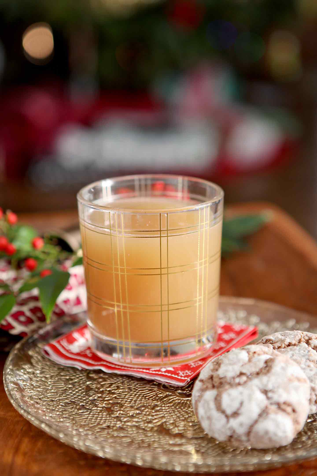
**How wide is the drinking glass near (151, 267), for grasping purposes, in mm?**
78 millimetres

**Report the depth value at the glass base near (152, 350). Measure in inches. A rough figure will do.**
18 inches

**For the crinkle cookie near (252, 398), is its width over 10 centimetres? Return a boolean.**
False

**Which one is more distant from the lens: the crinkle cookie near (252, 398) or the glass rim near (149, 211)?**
The glass rim

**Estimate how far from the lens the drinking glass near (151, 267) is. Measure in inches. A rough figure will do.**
17 inches

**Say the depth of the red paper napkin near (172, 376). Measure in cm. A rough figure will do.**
44 centimetres

